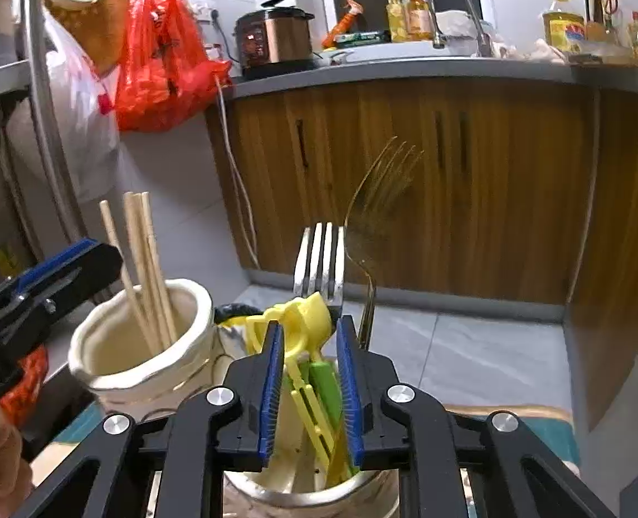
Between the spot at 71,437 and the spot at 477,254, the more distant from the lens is the spot at 477,254.
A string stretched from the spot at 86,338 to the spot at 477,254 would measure 98.7 centimeters.
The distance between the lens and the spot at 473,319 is 106.3 centimeters.
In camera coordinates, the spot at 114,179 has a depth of 73.8 centimeters.
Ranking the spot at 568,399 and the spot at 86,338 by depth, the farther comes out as the spot at 568,399.
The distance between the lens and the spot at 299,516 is 10.9 centimeters.
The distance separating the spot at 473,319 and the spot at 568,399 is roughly 44.0 centimeters.
